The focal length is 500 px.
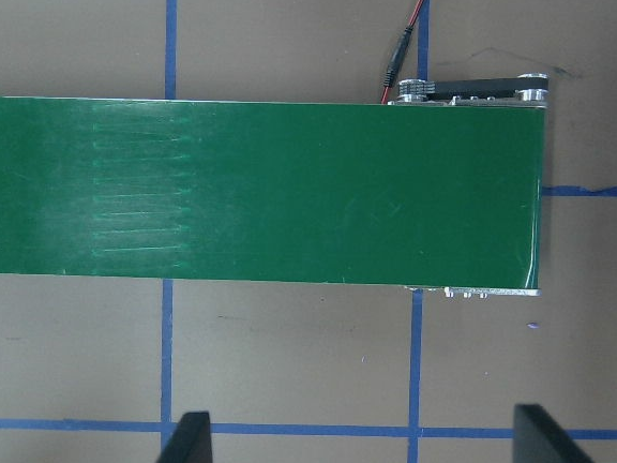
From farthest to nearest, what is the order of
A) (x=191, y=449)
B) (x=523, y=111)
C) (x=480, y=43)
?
(x=480, y=43) → (x=523, y=111) → (x=191, y=449)

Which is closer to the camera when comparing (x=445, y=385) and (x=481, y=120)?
(x=481, y=120)

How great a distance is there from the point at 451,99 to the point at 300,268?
19.6 centimetres

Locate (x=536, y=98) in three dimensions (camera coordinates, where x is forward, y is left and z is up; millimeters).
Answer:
(401, -187, 109)

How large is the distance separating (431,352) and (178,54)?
378mm

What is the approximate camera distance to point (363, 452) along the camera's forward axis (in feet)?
1.596

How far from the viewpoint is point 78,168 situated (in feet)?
1.389

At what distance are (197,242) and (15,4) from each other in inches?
11.96

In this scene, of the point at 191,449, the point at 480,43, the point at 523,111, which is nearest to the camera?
the point at 191,449

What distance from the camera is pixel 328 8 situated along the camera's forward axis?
474 mm

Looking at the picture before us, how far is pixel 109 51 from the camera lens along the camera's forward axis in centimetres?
48.3

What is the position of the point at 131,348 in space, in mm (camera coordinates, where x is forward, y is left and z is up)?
(492, 174, -115)

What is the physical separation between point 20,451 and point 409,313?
0.411 metres

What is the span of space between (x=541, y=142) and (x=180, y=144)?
0.986ft

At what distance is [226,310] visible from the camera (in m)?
0.487

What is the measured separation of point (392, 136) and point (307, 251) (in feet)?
0.390

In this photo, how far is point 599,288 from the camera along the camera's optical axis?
472mm

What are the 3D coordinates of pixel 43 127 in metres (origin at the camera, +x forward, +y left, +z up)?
(0.422, 0.222, 0.088)

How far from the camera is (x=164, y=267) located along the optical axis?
16.68 inches

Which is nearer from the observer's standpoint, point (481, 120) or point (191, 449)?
point (191, 449)

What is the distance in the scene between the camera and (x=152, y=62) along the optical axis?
1.582ft

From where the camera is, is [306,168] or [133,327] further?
[133,327]

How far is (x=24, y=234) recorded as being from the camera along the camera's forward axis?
427 mm
